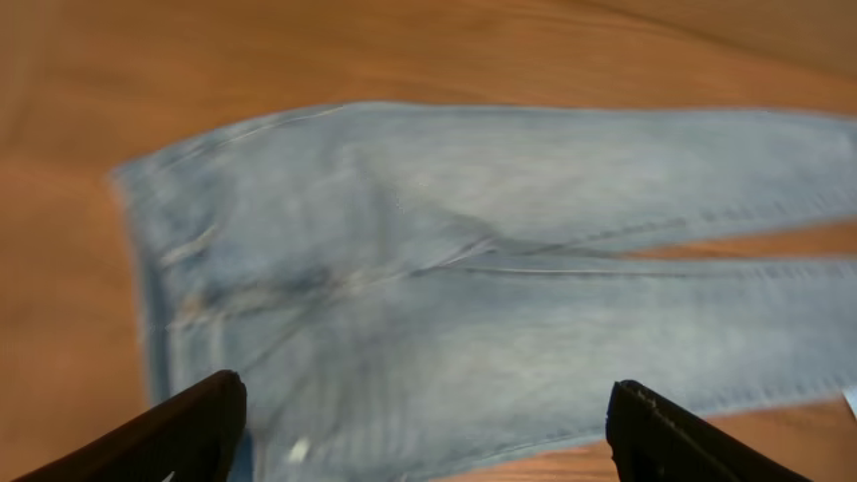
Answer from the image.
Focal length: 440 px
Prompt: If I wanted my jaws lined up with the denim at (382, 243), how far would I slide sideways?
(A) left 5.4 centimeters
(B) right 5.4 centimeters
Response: A

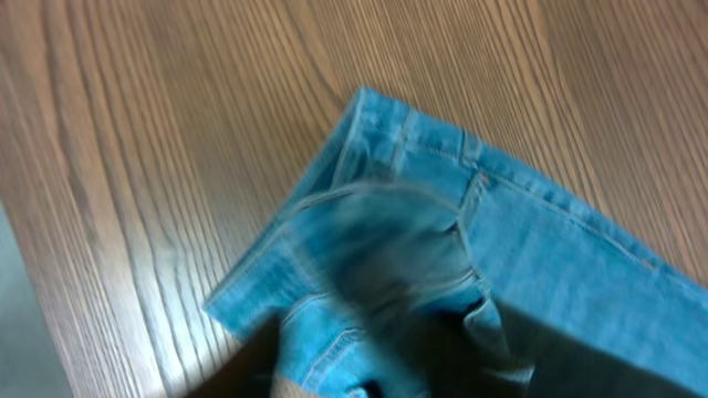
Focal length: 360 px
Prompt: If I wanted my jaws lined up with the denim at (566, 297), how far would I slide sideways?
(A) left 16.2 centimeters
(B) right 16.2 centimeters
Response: B

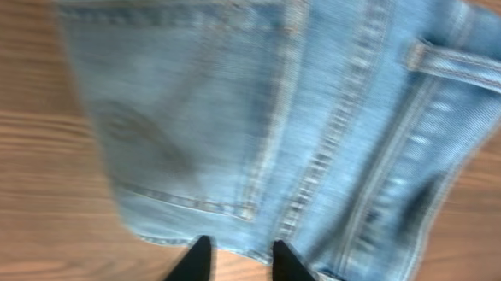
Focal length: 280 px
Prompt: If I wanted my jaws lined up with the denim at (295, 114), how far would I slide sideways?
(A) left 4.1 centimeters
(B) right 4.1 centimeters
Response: B

